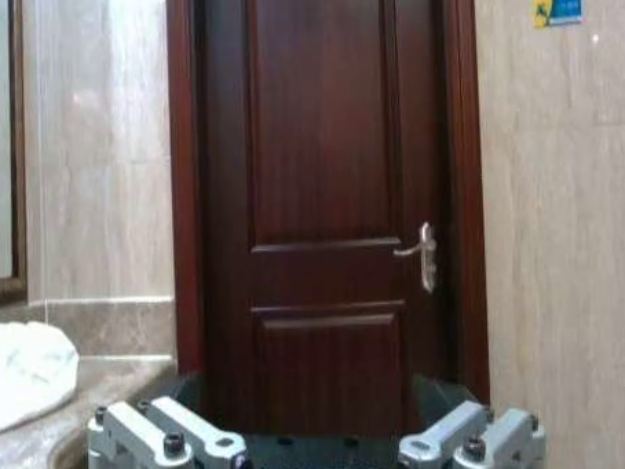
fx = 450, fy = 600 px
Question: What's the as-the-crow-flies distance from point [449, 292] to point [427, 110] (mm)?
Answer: Roughly 387 millimeters in a straight line.

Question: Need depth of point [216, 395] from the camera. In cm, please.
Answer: I'd estimate 129.1 centimeters.

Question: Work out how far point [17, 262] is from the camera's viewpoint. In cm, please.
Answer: 107.8 centimeters from the camera.

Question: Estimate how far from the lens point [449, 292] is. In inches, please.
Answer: Around 49.5 inches.

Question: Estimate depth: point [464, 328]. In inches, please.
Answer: Approximately 46.5 inches.

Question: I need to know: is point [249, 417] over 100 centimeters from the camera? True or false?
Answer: True

